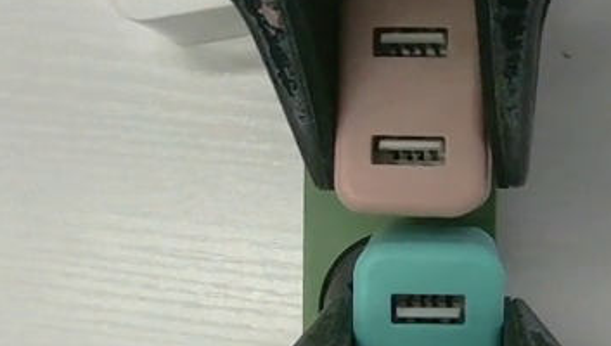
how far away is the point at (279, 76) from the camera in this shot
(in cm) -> About 11.8 cm from the camera.
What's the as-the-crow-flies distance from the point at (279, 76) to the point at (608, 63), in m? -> About 0.116 m apart.
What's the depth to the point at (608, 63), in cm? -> Somewhere near 19.5 cm.
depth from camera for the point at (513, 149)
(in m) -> About 0.121 m from the camera.
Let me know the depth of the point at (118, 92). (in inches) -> 8.9 in, roughly.
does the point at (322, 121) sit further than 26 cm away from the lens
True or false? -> False
